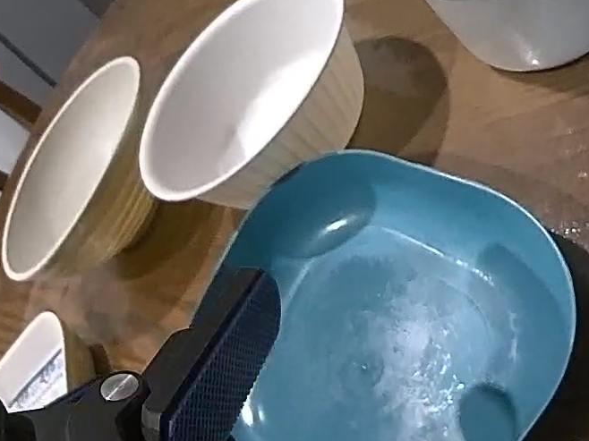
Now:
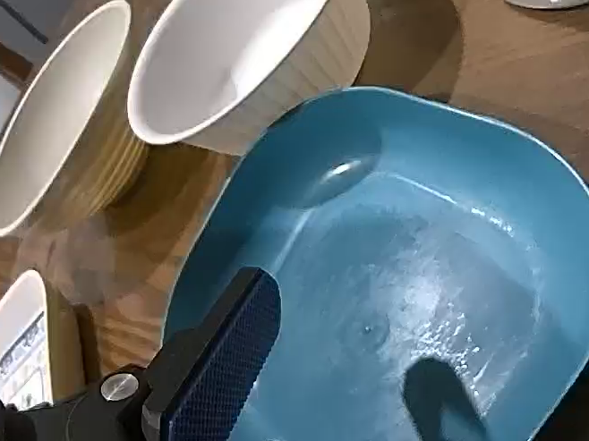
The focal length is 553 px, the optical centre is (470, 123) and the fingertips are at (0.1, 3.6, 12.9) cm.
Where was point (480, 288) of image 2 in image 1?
[464, 331]
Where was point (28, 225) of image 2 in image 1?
[45, 271]
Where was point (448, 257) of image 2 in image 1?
[435, 303]
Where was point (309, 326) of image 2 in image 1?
[313, 366]
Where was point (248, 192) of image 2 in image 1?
[254, 244]
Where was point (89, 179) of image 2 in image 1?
[102, 228]
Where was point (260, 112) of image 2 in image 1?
[263, 171]
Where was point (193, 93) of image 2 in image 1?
[201, 151]
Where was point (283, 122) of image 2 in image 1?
[284, 181]
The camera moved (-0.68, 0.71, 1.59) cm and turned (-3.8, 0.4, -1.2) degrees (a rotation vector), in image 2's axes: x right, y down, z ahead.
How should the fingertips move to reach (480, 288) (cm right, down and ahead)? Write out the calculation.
In image 1: (464, 331)
Lens distortion: small
Without the rotation = (464, 331) rotated by (3.8, -0.4, 1.2) degrees = (456, 290)
Disparity in x = 456 - 480 = -24 px
Pixels from centre = 456 - 470 = -14 px
Depth = (focal length · move right - pixels from centre · move ahead) / disparity = (553 · (-0.68) - (-14) · 1.59) / (-24) = (-376.04 - (-22.26)) / (-24) = -353.78 / (-24) = 14.7 cm
Right of the camera ≈ 0.3 cm
Down from the camera ≈ 4.6 cm
Offset = (right, down, depth) - fingertips = (0.3, 4.6, 14.7) - (0.1, 3.6, 12.9) = (0.2, 1.0, 1.8) cm
Between the fingers? no
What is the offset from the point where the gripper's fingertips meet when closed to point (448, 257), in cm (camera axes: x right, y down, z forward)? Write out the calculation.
In image 1: (435, 303)
Lens distortion: too large to triangulate
Estimated depth ≈ 15.2 cm
Right of the camera = (x - centre x) · depth / focal length = (448 - 470) · 15.2 / 553 = -0.6 cm
Down from the camera = (y - centre y) · depth / focal length = (257 - 123) · 15.2 / 553 = 3.7 cm
Offset = (right, down, depth) - fingertips = (-0.6, 3.7, 15.2) - (0.1, 3.6, 12.9) = (-0.7, 0.1, 2.3) cm
Between the fingers? no
